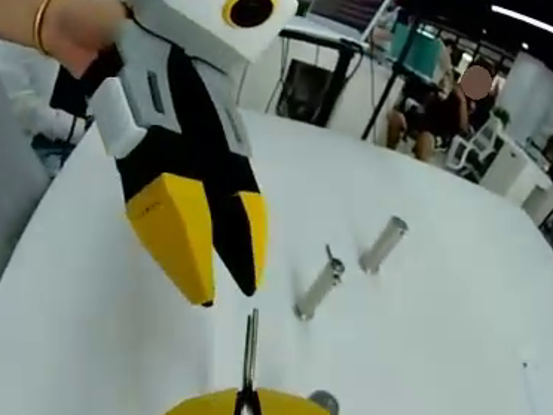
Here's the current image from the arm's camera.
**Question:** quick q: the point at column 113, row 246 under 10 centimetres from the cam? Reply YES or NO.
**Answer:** NO

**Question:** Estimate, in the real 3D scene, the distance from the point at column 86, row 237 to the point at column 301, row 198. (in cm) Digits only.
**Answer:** 24.0

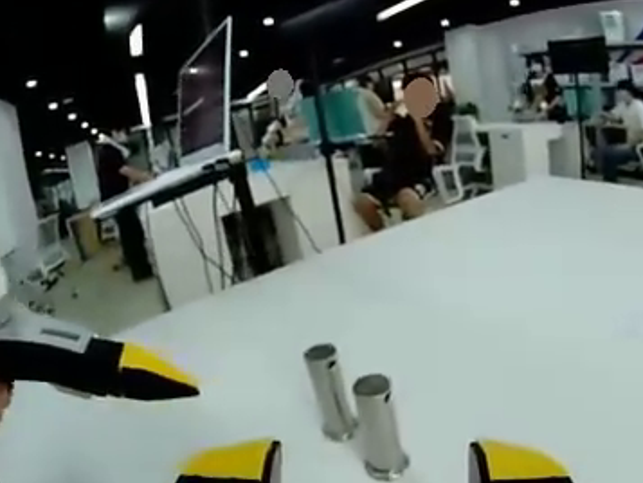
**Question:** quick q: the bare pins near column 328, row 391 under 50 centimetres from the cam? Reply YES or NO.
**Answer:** YES

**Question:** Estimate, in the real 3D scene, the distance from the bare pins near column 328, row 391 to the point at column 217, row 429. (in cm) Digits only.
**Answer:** 10.1

